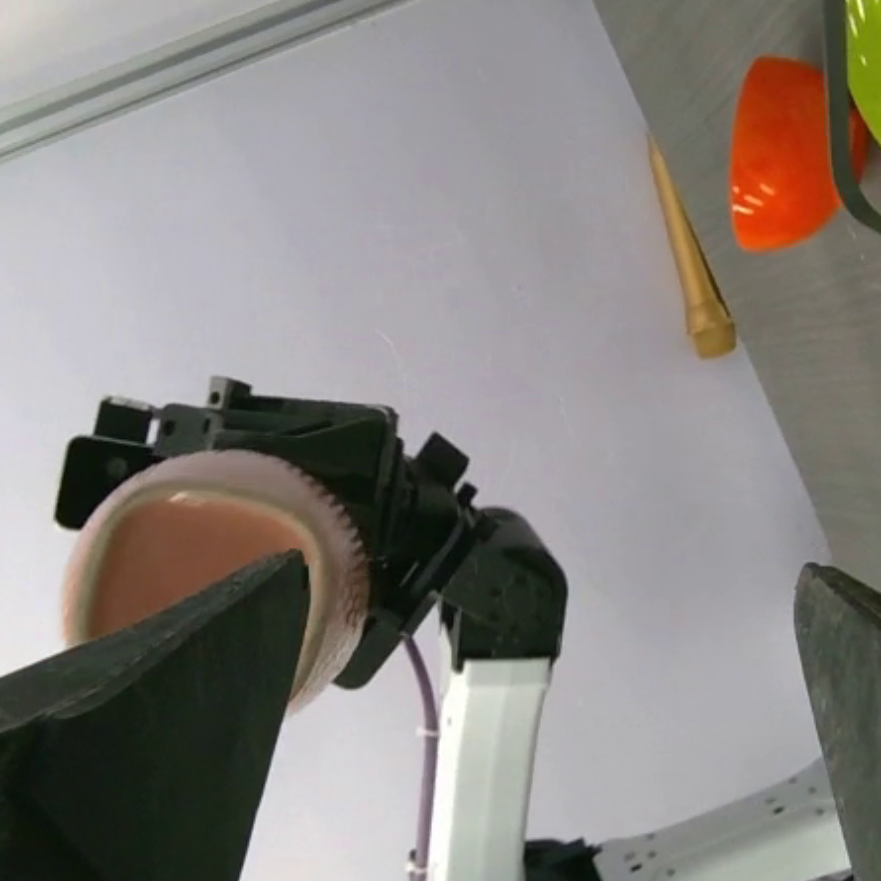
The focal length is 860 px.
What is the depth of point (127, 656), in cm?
9.4
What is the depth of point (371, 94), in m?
0.805
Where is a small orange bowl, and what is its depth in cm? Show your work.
Position in the image: (783, 193)
Opposite edges: (776, 57), (786, 243)
Size in pixels = sqrt((786 - 776)^2 + (243 - 57)^2) = 186 px
True size ≈ 10.1 cm
Depth = focal length * true size / size in pixels = 860 * 10.1 / 186 = 46.7 cm
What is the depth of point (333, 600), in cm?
18.5
